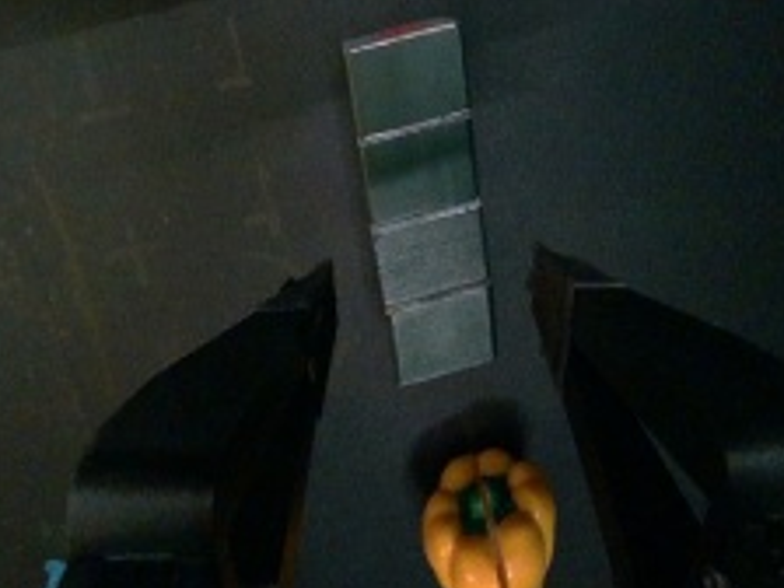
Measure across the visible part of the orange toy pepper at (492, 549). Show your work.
True size ≈ 5.0 cm
Edges: (421, 535), (551, 561)
Size in pixels = √((551 − 421)² + (561 − 535)²) = 133 px
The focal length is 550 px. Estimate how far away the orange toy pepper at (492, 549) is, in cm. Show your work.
Distance = focal length × true size ÷ size in pixels = 550 × 5.0 ÷ 133 = 20.7 cm
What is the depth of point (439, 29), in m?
0.17
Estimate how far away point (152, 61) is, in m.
0.19
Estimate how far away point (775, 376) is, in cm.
8.1
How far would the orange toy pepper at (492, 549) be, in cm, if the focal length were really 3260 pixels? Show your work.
Distance = focal length × true size ÷ size in pixels = 3260 × 5.0 ÷ 133 = 122.6 cm
